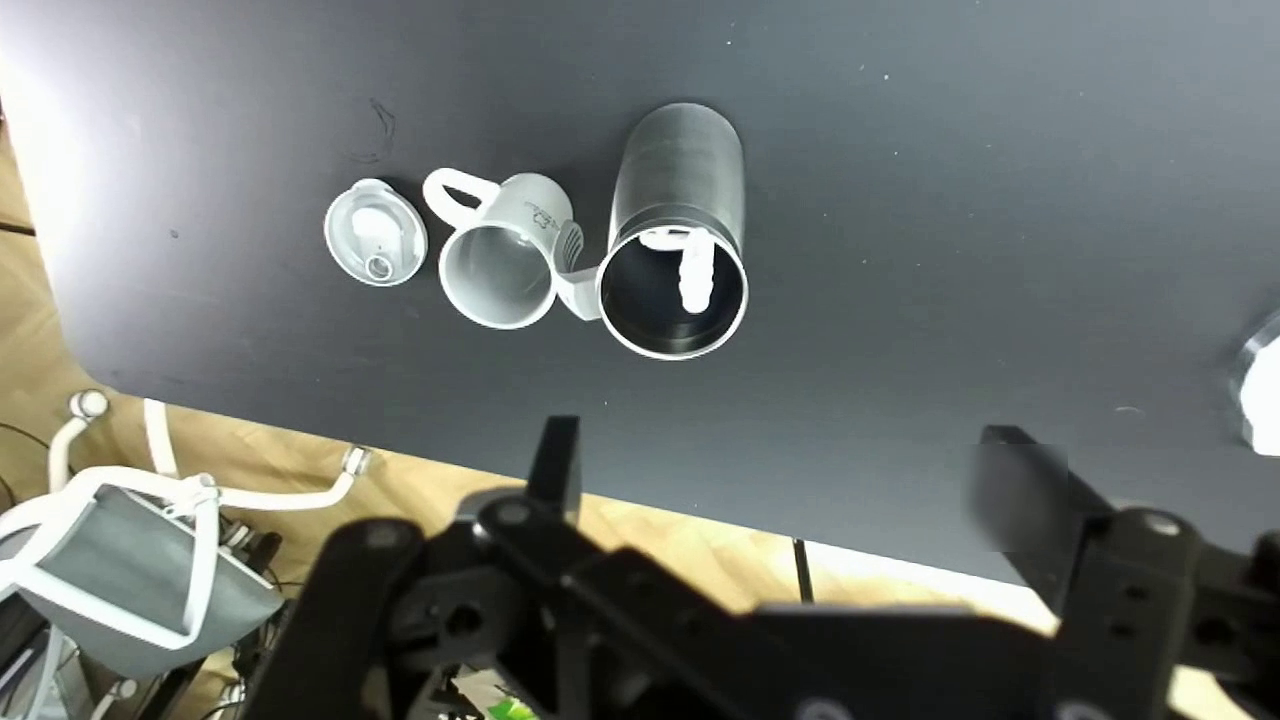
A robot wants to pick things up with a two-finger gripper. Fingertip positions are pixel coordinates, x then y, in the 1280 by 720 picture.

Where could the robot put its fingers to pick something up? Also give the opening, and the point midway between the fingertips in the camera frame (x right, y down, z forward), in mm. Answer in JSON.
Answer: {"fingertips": [[597, 229], [743, 230]], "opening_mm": 90, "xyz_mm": [16, -82, 450]}

